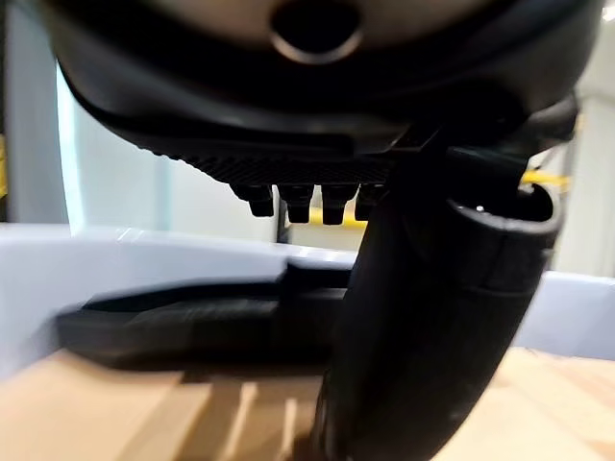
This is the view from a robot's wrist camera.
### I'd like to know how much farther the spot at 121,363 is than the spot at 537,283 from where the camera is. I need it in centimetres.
The spot at 121,363 sits 13.9 cm further back.

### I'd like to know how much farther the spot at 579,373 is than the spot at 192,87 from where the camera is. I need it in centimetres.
The spot at 579,373 sits 18.6 cm further back.

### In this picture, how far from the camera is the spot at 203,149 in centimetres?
The depth is 6.8 cm.

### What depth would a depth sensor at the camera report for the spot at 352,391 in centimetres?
8.2 cm.

